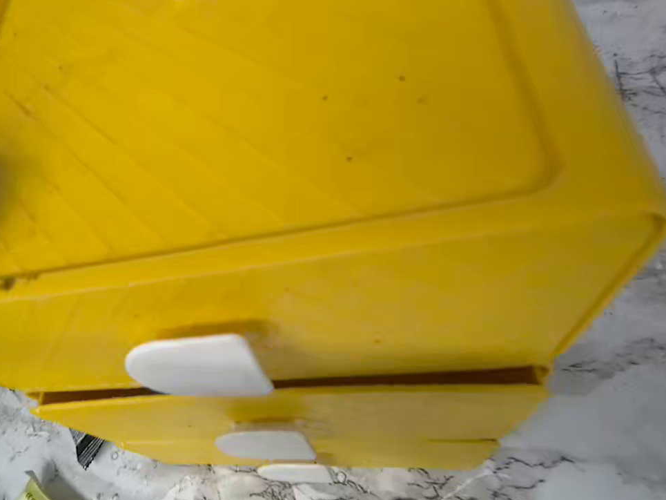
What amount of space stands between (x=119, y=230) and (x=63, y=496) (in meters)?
0.284

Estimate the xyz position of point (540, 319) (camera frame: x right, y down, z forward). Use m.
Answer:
(0.044, 0.015, 0.122)

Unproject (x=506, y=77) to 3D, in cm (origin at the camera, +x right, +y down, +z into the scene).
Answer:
(3.3, -3.2, 11.0)

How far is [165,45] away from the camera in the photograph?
0.135 m

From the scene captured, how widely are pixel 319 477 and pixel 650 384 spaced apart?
0.582 ft

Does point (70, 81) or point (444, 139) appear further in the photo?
point (70, 81)

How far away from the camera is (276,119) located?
115 mm

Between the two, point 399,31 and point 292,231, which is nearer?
point 292,231

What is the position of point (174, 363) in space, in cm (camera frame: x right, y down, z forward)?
(-4.3, 2.9, 11.9)

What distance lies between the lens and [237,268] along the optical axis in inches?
3.80

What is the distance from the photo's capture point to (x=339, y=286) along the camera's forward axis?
10.5 centimetres

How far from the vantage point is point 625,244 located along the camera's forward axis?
0.325ft

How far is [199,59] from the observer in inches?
5.08

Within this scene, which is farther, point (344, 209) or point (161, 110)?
point (161, 110)

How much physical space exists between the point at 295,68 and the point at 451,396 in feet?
0.331

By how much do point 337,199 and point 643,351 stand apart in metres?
0.264

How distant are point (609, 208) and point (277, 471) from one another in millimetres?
240

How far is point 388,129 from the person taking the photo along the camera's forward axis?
0.355ft

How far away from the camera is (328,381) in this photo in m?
0.150

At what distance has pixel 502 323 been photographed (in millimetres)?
123

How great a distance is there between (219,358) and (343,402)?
0.193 feet
